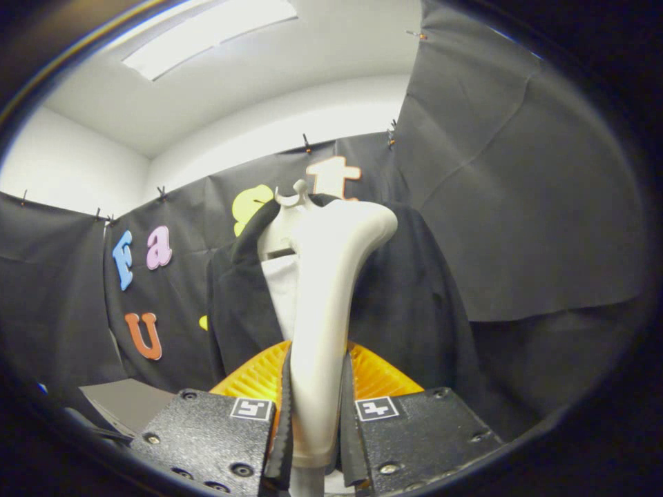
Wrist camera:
> Next: the garment steamer at (324, 303) or the small square black-and-white marker at (253, 409), which is closer to the camera?
the small square black-and-white marker
> If you measured straight from the black jacket at (403, 303) to the small square black-and-white marker at (253, 409) with a ruler, what would you get?
220 mm
> For the surface at (183, 160) and the black jacket at (403, 303), whose distance to the camera is larger?
the surface at (183, 160)
> Has the surface at (262, 191) got more than 400 mm of space between it and the camera? Reply YES or NO.
YES
> Give an estimate of the distance between the garment steamer at (324, 303) and the surface at (262, 191).
765 mm
